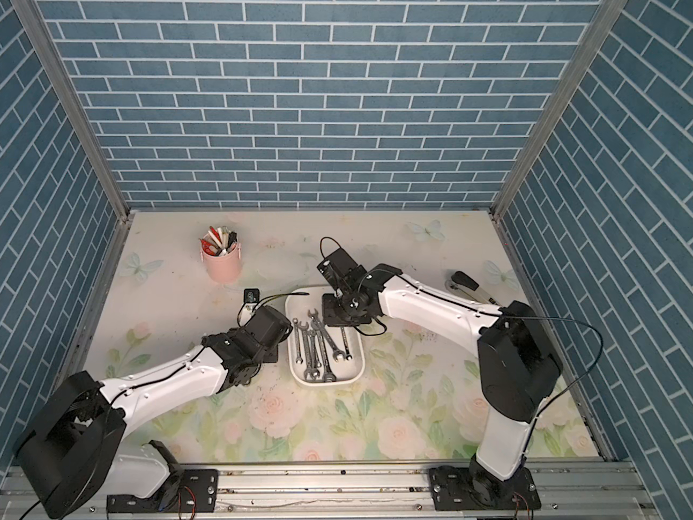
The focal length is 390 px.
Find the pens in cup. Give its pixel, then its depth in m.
(220, 240), 1.032 m
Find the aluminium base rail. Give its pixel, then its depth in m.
(329, 487), 0.766 m
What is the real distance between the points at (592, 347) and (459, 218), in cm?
48.9
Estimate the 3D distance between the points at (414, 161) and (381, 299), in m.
0.627
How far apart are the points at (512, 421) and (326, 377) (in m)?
0.455
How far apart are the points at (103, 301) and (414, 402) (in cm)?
80.7
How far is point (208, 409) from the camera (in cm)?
85.1
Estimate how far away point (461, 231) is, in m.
1.196
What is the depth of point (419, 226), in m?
1.203
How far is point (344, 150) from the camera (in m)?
1.100
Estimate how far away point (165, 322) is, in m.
0.981
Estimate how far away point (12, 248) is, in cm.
78.1
